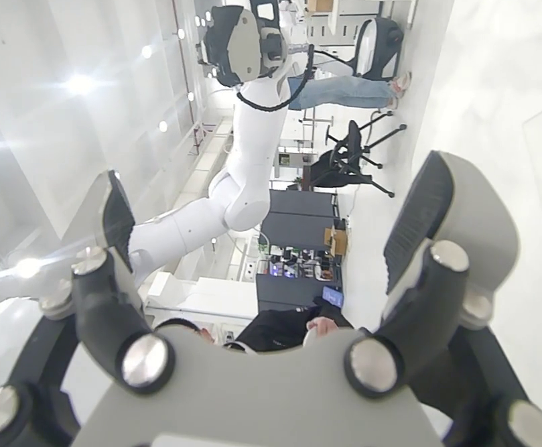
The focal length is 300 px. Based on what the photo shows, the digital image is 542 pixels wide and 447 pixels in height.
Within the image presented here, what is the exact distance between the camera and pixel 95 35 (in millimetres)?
3807

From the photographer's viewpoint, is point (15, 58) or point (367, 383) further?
point (15, 58)

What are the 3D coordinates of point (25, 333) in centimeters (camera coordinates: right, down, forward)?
(-28.0, 11.7, 37.2)

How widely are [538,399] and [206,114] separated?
21.327 ft

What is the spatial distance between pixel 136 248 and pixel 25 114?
4.31m

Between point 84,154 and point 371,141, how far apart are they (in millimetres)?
4045

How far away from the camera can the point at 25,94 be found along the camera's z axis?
337.7 cm

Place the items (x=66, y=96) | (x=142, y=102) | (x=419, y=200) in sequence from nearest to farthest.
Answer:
(x=419, y=200) → (x=66, y=96) → (x=142, y=102)

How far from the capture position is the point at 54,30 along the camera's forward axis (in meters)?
3.35

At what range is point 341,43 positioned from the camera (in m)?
3.11

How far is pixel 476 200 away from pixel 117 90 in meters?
5.38

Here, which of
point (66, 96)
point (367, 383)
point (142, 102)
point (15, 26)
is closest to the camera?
point (367, 383)

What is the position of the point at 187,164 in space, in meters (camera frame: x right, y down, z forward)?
(-1.712, -1.252, 5.971)

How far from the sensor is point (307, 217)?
235.73 inches

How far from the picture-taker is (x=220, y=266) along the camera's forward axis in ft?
20.29

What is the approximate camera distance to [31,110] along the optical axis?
11.401 ft

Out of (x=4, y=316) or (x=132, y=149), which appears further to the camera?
(x=132, y=149)

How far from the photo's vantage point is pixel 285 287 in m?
6.49

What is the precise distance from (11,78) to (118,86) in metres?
1.40

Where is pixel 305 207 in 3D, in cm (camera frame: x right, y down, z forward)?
(65.2, -38.7, 591.5)

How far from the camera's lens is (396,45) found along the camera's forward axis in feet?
7.63

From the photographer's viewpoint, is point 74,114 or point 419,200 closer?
point 419,200

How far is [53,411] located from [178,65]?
255.39 inches
